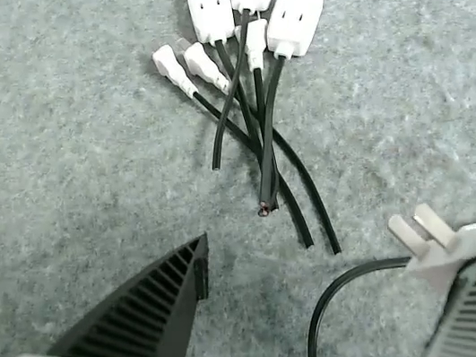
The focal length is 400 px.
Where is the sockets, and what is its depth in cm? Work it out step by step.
Pixel: (295, 17)
Endpoints: (271, 13), (316, 27)
Apparent size = √((316 - 271)² + (27 - 13)²) = 47 px
Physical size ≈ 3.1 cm
Depth = focal length · physical size / apparent size = 400 · 3.1 / 47 = 26.4 cm
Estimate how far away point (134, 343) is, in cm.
8.7
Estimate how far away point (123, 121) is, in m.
0.275
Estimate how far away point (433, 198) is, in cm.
22.8
